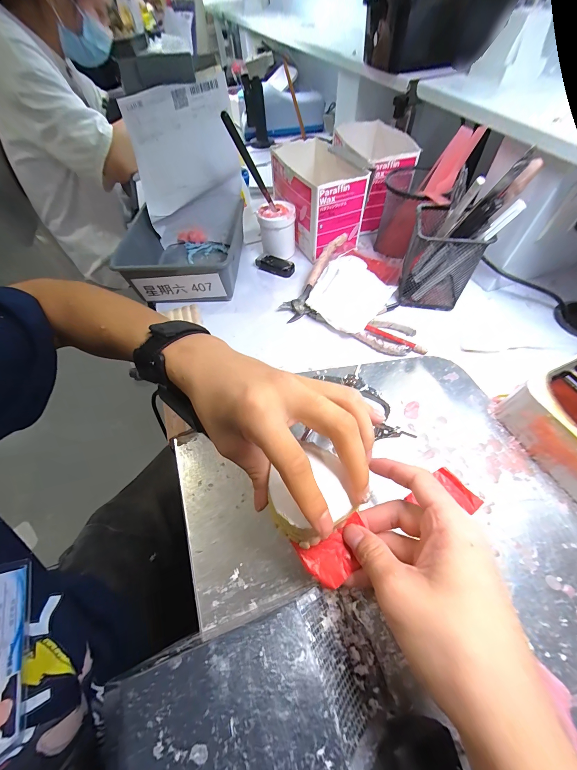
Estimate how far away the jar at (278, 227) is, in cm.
42.5
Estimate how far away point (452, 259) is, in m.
0.316
